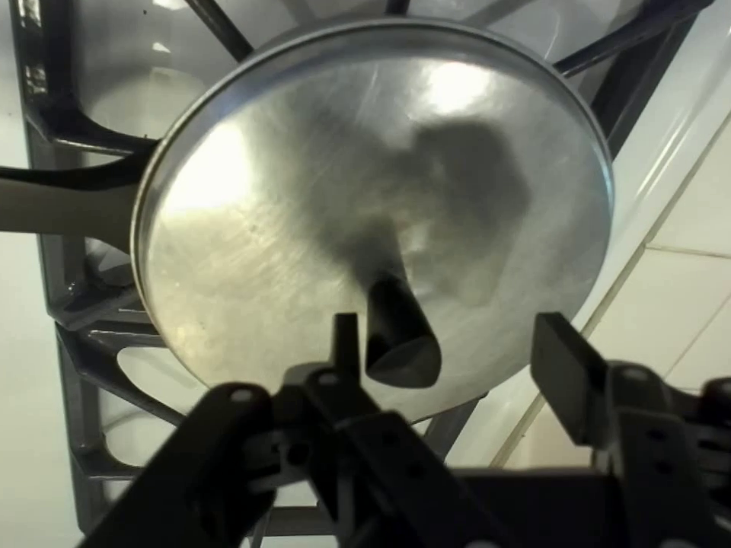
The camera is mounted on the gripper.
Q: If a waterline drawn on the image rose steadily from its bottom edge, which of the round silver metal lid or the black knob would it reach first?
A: the black knob
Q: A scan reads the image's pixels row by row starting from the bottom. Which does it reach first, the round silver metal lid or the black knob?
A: the black knob
